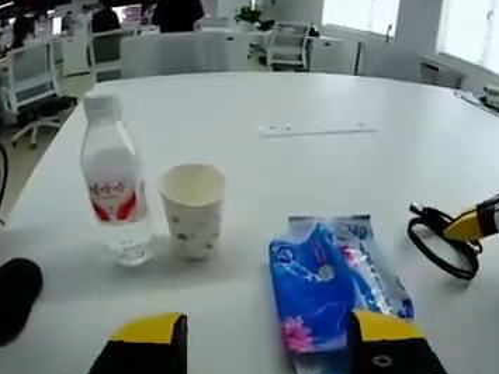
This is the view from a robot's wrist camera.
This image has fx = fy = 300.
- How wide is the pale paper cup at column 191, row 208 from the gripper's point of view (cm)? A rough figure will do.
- Just about 5cm.
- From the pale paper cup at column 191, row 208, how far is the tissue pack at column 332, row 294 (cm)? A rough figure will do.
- Just about 14cm.
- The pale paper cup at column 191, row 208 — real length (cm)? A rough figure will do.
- I make the pale paper cup at column 191, row 208 about 10cm.
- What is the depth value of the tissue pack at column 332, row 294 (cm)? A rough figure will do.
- That's 24cm.
